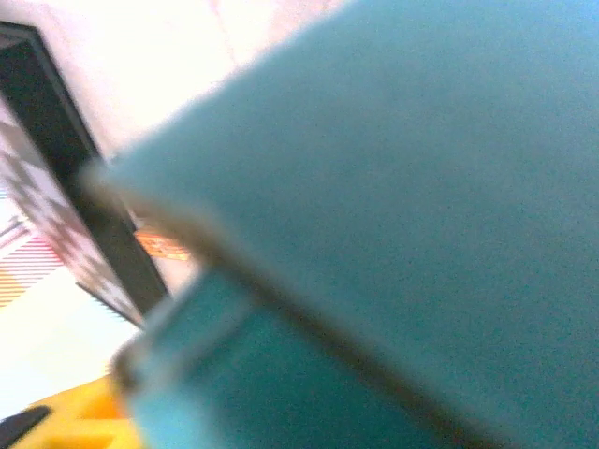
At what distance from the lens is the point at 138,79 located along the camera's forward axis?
22.1 centimetres

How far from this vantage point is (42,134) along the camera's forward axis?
0.899ft

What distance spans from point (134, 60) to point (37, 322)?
0.669 meters

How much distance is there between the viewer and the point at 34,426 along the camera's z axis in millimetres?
58

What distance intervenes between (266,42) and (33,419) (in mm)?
150

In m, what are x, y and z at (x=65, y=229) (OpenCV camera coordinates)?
(-0.239, 0.004, 0.379)

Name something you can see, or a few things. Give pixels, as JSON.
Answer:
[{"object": "box", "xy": [393, 207]}]

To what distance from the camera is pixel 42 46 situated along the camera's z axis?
25.4 cm

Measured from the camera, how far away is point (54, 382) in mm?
645

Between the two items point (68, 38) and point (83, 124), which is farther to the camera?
point (83, 124)

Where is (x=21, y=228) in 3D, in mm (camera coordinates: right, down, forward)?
(-554, 6, 735)

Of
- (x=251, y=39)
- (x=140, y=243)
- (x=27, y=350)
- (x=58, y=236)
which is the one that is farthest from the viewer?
(x=27, y=350)

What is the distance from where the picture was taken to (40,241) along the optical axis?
2.480 feet

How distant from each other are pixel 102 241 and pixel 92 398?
1.044 ft

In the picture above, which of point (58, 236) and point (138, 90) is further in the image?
point (58, 236)

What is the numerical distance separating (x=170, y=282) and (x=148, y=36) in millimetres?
293

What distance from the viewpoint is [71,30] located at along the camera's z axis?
0.749 feet

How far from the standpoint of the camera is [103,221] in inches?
13.51
